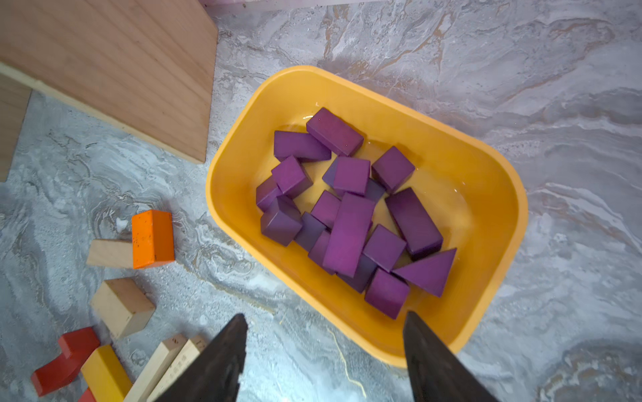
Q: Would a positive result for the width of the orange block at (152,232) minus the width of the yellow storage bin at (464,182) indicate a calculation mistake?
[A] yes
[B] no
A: A
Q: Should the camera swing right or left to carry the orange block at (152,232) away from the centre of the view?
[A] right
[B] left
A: A
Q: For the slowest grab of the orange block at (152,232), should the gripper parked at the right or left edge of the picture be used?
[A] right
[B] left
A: A
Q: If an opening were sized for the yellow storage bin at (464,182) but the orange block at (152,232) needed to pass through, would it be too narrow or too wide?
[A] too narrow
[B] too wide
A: B
